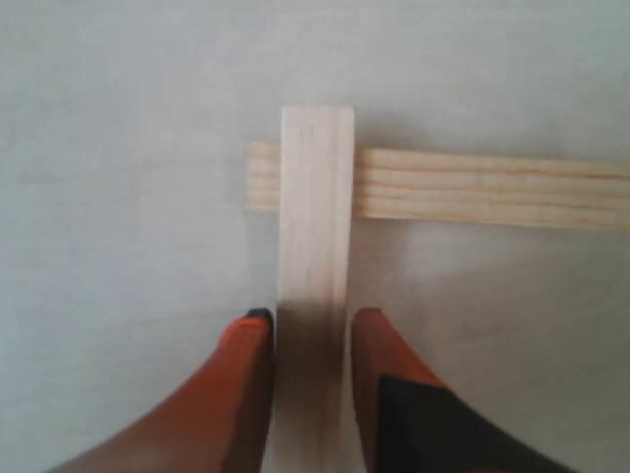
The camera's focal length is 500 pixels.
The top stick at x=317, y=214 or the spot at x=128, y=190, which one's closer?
the top stick at x=317, y=214
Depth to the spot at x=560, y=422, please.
15.6 cm
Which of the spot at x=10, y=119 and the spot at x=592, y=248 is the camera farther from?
the spot at x=592, y=248
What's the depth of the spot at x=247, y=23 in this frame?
14.0 cm
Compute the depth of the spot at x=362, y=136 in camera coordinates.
14.6 cm
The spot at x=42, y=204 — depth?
13.0 cm
